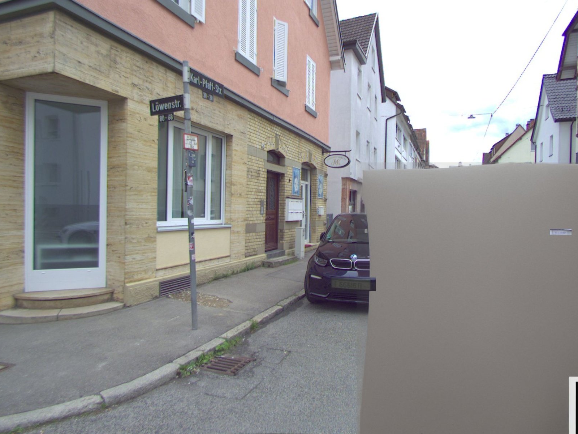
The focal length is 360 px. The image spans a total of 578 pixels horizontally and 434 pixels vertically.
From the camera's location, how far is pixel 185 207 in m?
7.33

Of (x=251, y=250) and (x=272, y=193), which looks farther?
(x=272, y=193)

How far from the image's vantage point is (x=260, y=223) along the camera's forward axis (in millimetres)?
9397

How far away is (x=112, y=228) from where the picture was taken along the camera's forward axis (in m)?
5.57

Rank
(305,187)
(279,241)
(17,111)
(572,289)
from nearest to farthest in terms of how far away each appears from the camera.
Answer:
(17,111) → (572,289) → (279,241) → (305,187)

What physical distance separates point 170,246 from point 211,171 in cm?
232

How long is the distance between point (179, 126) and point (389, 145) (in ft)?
100

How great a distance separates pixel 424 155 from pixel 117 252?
213 ft

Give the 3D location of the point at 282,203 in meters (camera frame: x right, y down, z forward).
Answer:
(-0.21, -0.39, 10.84)

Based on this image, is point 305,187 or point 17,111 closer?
point 17,111

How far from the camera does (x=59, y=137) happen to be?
536 centimetres

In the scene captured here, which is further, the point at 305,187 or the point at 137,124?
the point at 305,187

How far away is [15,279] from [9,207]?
1.00 metres

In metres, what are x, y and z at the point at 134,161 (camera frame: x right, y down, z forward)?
(-2.44, -0.84, 5.57)

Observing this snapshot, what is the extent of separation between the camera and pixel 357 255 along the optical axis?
5701 mm

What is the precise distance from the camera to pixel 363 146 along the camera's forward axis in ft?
64.3

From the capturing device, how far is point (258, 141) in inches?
360

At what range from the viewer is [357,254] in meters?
5.74

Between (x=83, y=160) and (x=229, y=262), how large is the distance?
3.63 metres

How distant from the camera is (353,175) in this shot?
17512 millimetres

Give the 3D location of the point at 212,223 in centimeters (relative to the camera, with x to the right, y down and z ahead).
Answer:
(-169, 14, 781)

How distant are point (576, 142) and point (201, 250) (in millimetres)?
28071

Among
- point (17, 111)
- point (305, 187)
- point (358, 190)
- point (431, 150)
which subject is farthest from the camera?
point (431, 150)
